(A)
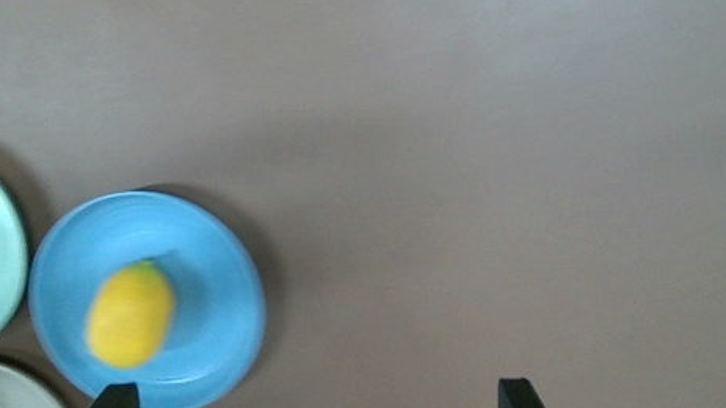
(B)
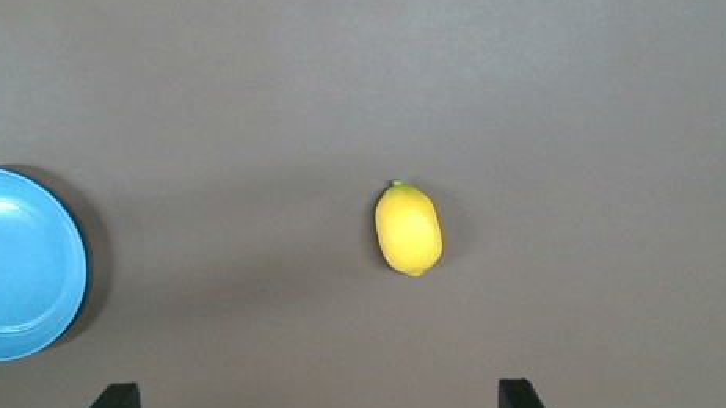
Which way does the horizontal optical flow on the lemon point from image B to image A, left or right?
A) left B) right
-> A)
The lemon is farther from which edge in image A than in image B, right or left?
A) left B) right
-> B)
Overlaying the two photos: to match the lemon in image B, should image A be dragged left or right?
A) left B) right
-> B)
